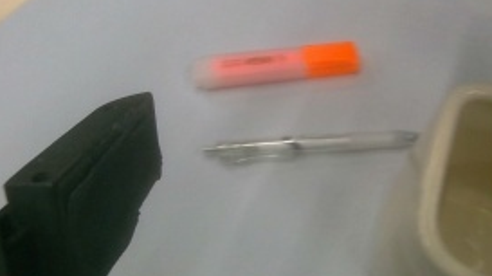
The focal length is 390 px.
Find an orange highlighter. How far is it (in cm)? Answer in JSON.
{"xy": [325, 60], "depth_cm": 28.2}
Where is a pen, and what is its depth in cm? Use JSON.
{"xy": [235, 152], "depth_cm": 25.2}
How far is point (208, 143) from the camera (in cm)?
26.1
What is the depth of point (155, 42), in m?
0.31
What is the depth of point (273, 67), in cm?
27.8
